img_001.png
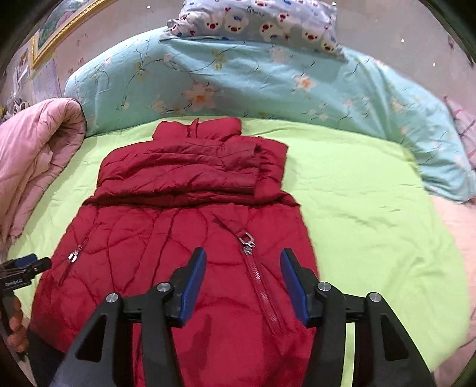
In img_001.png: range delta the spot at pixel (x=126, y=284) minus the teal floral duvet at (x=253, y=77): -23.8 centimetres
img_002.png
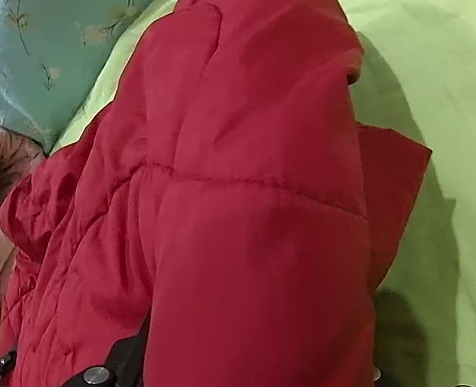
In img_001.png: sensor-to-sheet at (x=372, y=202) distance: 32.8 centimetres
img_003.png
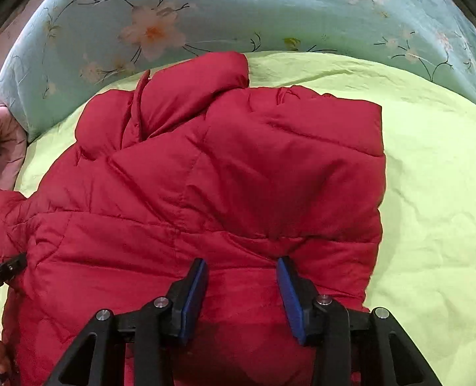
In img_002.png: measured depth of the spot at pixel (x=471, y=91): 13.3 centimetres
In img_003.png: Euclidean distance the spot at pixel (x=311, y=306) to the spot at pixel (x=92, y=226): 14.3 centimetres
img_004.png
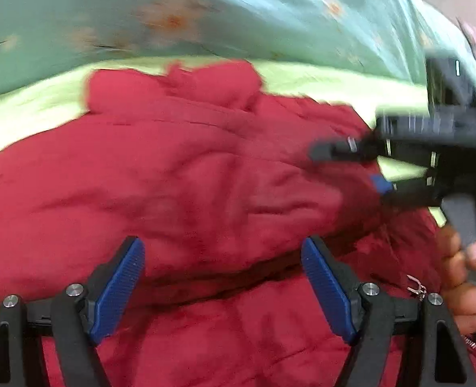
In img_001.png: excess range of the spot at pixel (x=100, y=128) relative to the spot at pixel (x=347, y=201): 21.4 centimetres
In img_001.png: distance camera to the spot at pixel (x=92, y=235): 26.6 centimetres
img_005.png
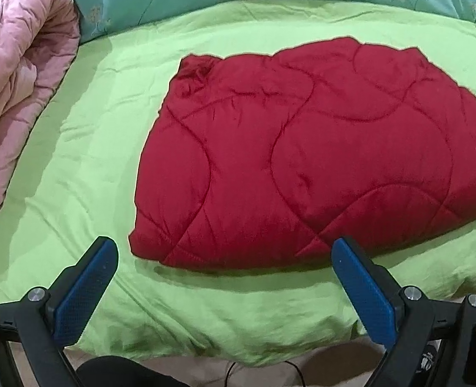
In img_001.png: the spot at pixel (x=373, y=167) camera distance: 41.4 centimetres
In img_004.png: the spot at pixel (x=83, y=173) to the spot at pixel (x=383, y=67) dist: 66.7 centimetres
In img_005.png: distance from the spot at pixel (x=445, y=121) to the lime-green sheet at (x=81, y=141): 57.7 centimetres
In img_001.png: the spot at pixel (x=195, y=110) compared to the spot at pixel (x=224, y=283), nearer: the spot at pixel (x=224, y=283)
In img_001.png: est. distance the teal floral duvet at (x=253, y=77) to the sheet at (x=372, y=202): 46.0 centimetres
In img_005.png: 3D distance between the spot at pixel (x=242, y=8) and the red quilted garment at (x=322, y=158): 52.9 centimetres
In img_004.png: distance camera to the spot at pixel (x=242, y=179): 17.8 centimetres
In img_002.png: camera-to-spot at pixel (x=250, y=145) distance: 8.6 centimetres
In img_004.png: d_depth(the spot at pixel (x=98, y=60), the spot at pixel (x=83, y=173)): 16.8 centimetres
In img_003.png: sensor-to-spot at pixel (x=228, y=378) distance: 6.3 centimetres
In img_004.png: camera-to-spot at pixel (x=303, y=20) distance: 36.8 centimetres
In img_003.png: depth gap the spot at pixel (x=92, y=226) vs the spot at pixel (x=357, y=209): 2.1 centimetres
